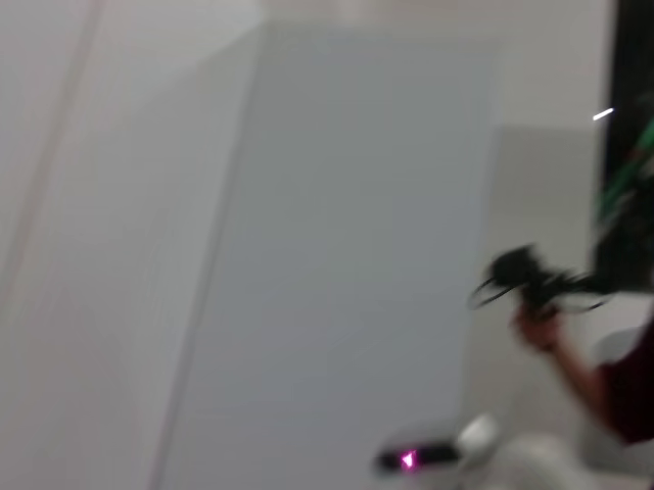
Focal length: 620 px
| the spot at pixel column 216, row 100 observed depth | 982 millimeters |
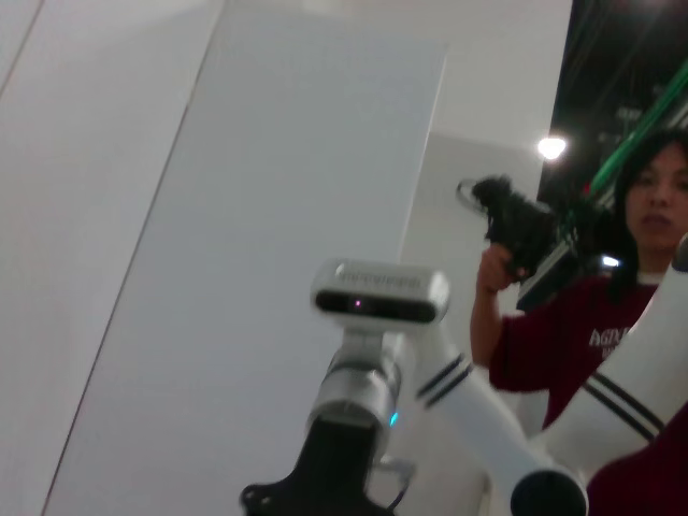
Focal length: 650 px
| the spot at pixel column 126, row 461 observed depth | 923 millimeters |
